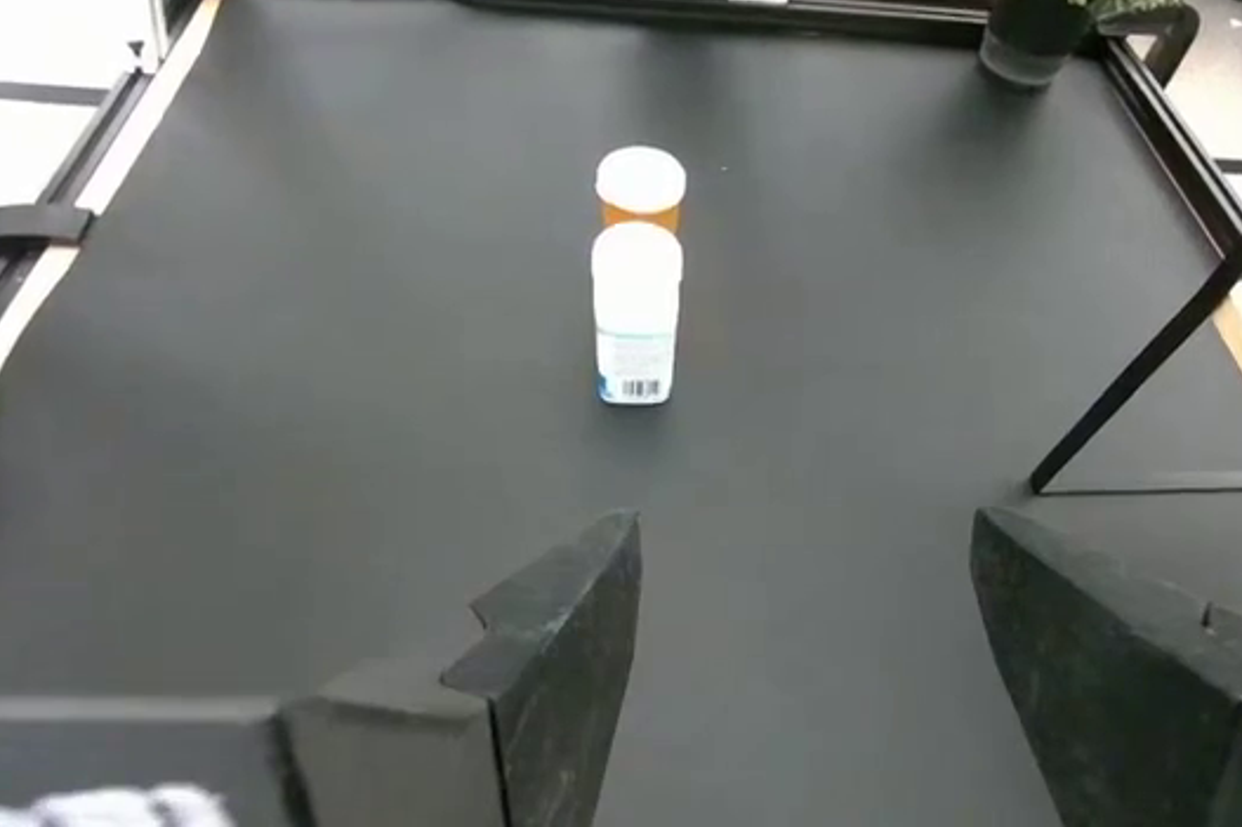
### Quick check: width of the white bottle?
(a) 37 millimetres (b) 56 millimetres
a

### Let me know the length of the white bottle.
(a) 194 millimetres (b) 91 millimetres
b

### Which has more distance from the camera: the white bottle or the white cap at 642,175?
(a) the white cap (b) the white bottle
a

